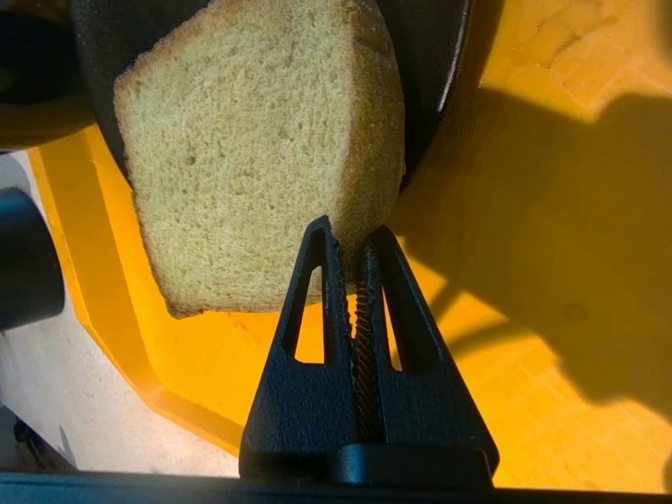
the point at column 671, row 385 distance to camera = 11.5 cm
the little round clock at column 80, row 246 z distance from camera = can't see any little round clock
bread position in the image = column 246, row 155
distance from camera to the point at column 512, row 204 = 12.6 cm
